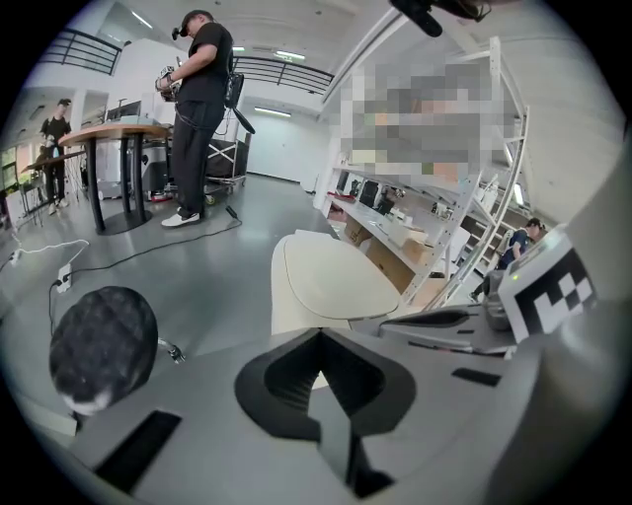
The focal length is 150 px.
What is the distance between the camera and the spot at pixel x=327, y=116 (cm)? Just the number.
339.1
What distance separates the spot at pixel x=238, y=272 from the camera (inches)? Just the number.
28.7
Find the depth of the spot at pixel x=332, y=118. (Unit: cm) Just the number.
354.4
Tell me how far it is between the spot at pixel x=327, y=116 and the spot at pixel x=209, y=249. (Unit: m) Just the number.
4.802
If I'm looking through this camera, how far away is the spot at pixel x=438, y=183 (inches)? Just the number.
21.9
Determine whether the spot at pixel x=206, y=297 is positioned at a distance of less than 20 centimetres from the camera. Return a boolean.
False
